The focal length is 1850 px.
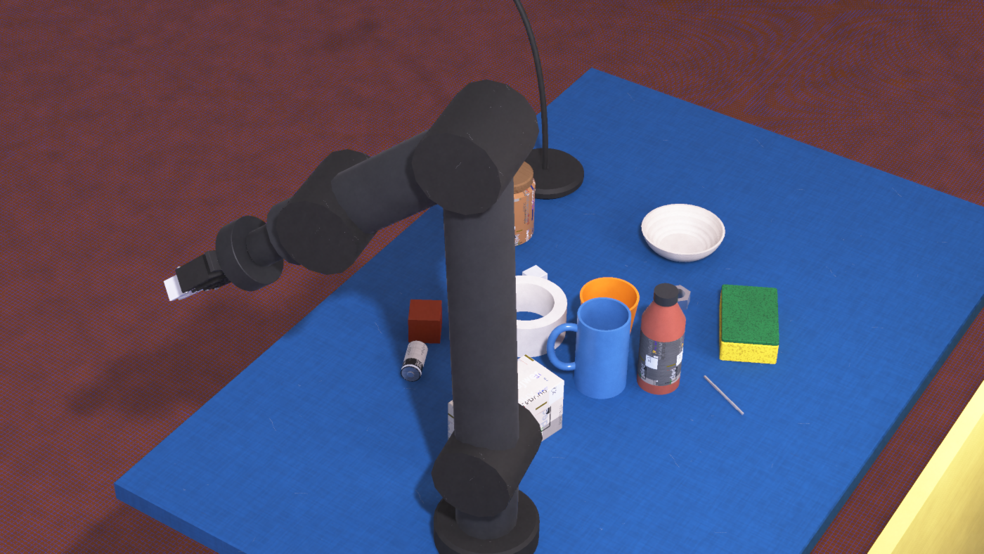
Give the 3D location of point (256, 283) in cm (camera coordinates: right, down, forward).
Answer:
(-25.4, 0.7, 200.4)

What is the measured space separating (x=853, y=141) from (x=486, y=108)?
2.575 metres

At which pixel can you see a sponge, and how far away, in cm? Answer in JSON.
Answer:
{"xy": [748, 324], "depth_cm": 238.2}

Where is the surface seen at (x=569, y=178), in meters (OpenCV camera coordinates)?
(0.111, -0.141, 2.658)

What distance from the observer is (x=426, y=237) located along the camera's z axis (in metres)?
2.576

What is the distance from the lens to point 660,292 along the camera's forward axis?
225.9 centimetres

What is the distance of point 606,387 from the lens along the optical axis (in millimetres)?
2312

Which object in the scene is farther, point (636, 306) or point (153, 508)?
point (636, 306)

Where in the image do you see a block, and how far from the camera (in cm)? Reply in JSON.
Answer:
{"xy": [425, 320], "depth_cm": 237.7}

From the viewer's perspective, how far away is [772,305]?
2412 mm

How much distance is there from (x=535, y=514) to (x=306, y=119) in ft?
7.447

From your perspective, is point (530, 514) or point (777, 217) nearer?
point (530, 514)

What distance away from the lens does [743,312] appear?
7.876ft

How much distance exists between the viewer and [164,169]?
4.091 metres

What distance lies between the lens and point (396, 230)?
154.62 inches

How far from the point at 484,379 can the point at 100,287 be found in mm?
1992

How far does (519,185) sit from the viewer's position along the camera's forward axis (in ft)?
8.192

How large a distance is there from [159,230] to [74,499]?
790 millimetres

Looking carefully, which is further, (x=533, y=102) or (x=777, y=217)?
(x=533, y=102)
